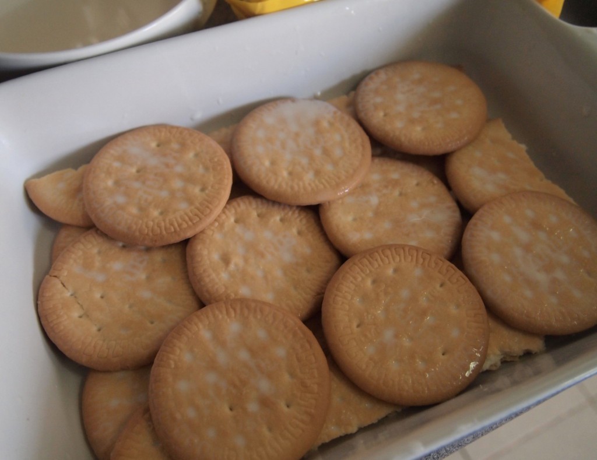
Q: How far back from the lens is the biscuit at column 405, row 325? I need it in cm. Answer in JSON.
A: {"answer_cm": 26.3}
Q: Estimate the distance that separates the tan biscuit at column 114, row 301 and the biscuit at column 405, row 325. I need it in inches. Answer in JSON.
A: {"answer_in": 4.5}
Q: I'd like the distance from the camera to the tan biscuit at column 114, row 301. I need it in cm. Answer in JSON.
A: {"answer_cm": 27.6}
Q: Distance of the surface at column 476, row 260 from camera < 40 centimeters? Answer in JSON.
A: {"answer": true}
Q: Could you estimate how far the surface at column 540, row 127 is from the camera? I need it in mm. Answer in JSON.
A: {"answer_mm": 323}
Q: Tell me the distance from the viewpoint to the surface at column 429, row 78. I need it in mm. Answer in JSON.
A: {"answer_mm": 330}
